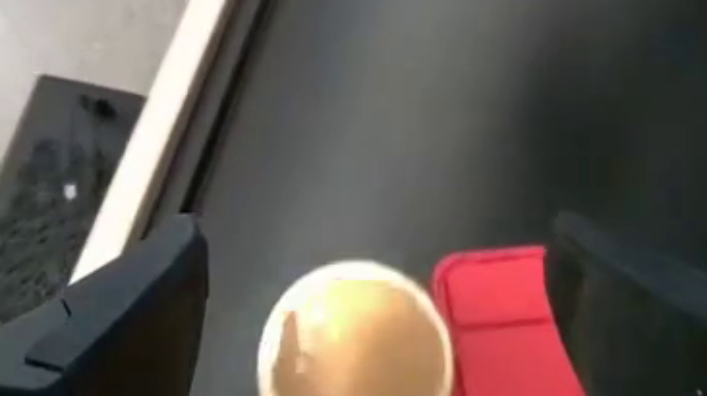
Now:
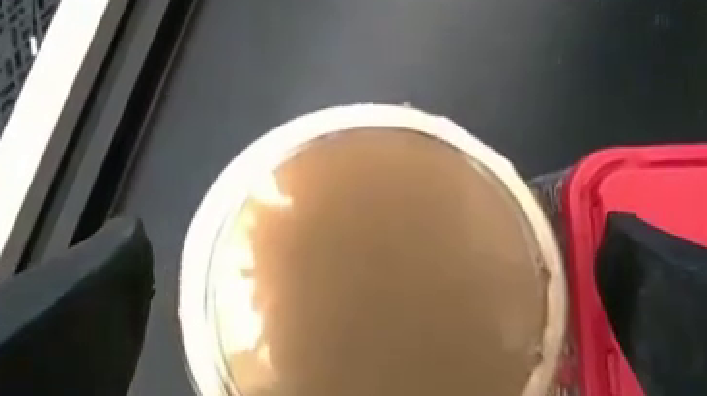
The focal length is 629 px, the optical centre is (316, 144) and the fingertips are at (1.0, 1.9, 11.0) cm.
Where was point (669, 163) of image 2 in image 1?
[484, 266]
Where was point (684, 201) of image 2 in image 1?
[494, 287]
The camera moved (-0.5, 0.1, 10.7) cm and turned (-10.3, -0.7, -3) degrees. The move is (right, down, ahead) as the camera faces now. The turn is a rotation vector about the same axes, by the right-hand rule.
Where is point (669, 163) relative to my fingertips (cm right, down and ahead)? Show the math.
In image 1: (484, 266)
Lens distortion: small
With the camera's turn undone = (484, 266) rotated by (10.3, 0.7, 3) degrees = (485, 160)
Disparity in x = 485 − 669 = -184 px
Pixels from centre = 485 − 316 = 169 px
Depth = (focal length × move right − pixels from centre × move ahead) / disparity = (629 × (-0.5) − 169 × 10.7) / (-184) = (-314.5 − 1808.3) / (-184) = -2122.8 / (-184) = 11.5 cm
Right of the camera = (x − centre x) × depth / focal length = (669 − 316) × 11.5 / 629 = 6.5 cm
Down from the camera = (y − centre y) × depth / focal length = (163 − 144) × 11.5 / 629 = 0.3 cm
From the fingertips = (right, down, depth) − fingertips = (6.5, 0.3, 11.5) − (1.0, 1.9, 11.0) = (5.5, -1.6, 0.5) cm
If I closed now, would that point be between the fingertips? no
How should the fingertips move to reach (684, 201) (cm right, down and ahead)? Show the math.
In image 1: (494, 287)
Lens distortion: small
With the camera's turn undone = (494, 287) rotated by (10.3, 0.7, 3) degrees = (493, 181)
Disparity in x = 493 − 684 = -191 px
Pixels from centre = 493 − 316 = 177 px
Depth = (focal length × move right − pixels from centre × move ahead) / disparity = (629 × (-0.5) − 177 × 10.7) / (-191) = (-314.5 − 1893.9) / (-191) = -2208.4 / (-191) = 11.6 cm
Right of the camera = (x − centre x) × depth / focal length = (684 − 316) × 11.6 / 629 = 6.8 cm
Down from the camera = (y − centre y) × depth / focal length = (201 − 144) × 11.6 / 629 = 1.1 cm
From the fingertips = (right, down, depth) − fingertips = (6.8, 1.1, 11.6) − (1.0, 1.9, 11.0) = (5.8, -0.8, 0.6) cm
If I closed now, would that point be between the fingertips? no
